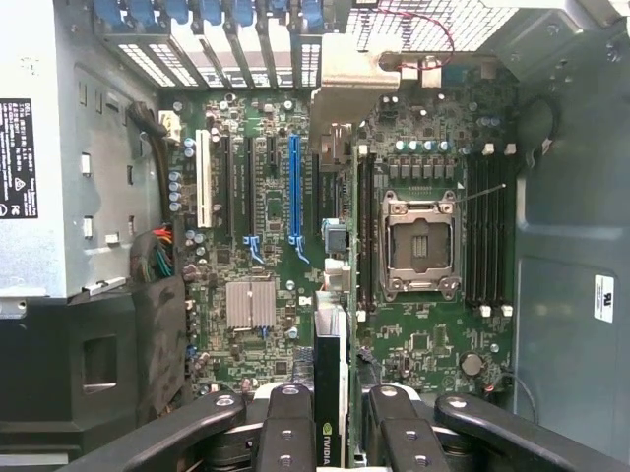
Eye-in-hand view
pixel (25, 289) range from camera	211 mm
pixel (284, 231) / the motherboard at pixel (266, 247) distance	23 mm
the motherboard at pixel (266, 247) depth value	358 mm
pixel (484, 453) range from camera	93 mm
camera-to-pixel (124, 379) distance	239 mm
